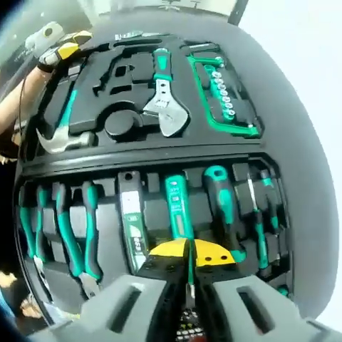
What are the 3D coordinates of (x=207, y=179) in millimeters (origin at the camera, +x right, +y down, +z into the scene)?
(37, 9, 154)

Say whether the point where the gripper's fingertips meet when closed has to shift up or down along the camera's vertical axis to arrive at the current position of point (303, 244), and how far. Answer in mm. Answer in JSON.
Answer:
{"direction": "down", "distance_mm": 56}

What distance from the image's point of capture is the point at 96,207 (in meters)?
0.14

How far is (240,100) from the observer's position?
0.19m

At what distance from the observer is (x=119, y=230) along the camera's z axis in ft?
0.43

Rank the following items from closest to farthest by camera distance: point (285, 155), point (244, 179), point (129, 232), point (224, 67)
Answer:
point (129, 232)
point (244, 179)
point (285, 155)
point (224, 67)

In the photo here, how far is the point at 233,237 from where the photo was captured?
0.425ft

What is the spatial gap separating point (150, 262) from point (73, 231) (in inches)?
4.52

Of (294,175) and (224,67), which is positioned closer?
(294,175)

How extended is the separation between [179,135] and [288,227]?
0.17m

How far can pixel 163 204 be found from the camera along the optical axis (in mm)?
141

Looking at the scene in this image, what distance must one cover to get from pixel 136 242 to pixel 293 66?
60.5 centimetres

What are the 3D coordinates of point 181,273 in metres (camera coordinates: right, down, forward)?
(0.004, 0.050, 0.062)

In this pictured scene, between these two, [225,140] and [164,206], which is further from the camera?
[225,140]

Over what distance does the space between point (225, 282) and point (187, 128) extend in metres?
0.15

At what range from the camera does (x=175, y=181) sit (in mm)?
148

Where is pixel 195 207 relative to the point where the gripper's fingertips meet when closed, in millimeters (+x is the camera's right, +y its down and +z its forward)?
(-5, -20, 16)

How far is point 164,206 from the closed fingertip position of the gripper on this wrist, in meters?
0.04

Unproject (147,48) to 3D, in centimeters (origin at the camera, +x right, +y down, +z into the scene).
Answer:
(-5.6, -24.0, 22.5)

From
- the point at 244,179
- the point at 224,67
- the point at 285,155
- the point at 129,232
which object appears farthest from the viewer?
the point at 224,67

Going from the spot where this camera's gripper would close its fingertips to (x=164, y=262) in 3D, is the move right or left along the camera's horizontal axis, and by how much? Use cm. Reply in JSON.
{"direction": "left", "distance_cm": 3.4}

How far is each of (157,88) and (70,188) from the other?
169mm

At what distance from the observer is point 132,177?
0.15 metres

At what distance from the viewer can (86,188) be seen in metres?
0.14

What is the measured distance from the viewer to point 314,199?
0.17m

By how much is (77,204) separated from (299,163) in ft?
1.06

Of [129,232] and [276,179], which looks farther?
[276,179]
